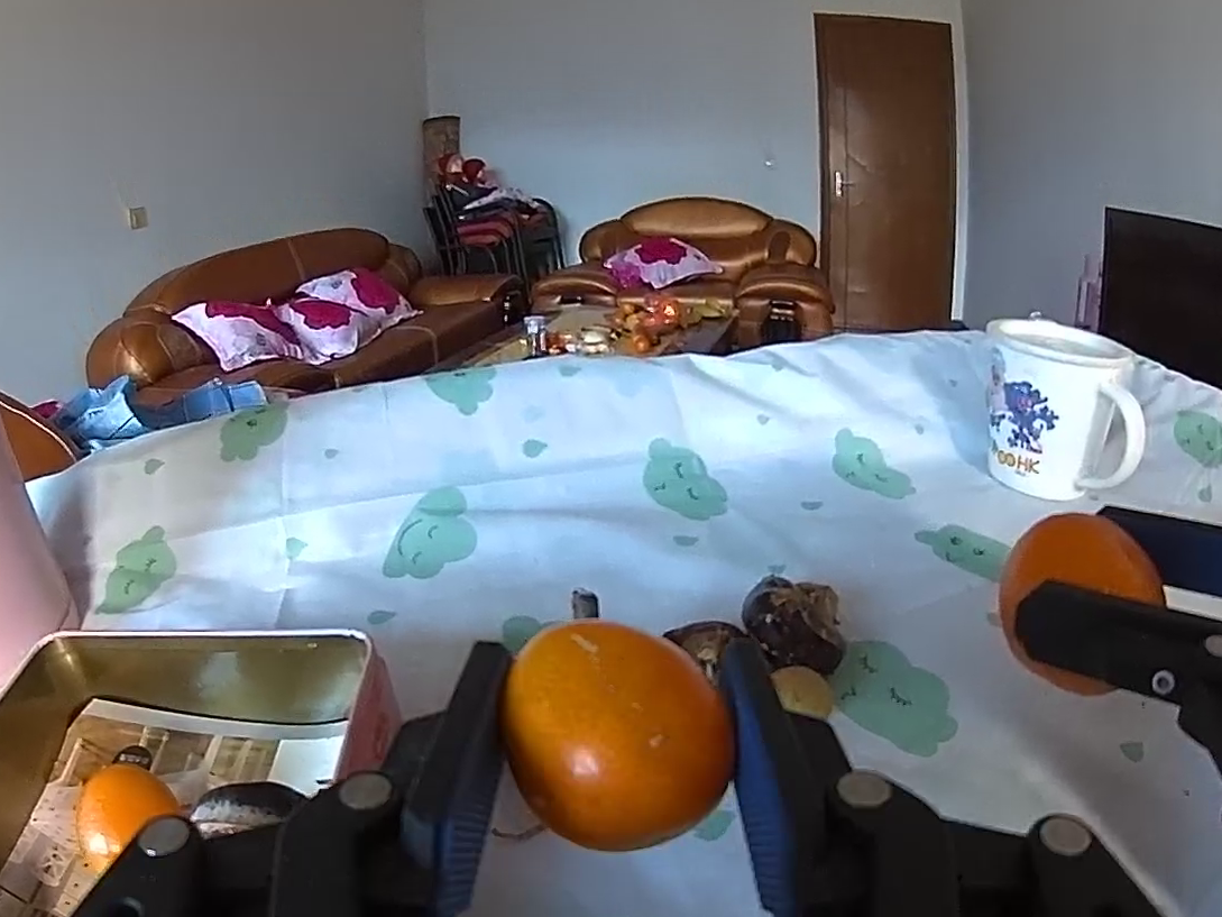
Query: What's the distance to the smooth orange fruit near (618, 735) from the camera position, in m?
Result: I'd say 0.091 meters.
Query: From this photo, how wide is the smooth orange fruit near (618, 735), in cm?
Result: 3.4 centimeters or so.
